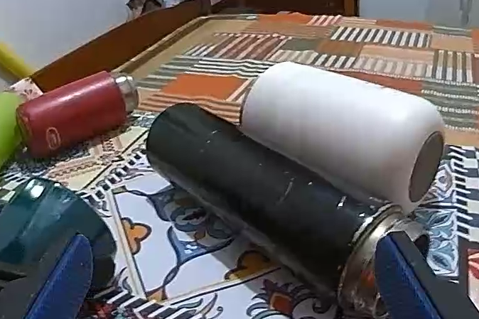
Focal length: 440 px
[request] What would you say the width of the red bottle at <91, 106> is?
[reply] ~2.4 inches.
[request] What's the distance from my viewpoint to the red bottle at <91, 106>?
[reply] ~16.9 inches.
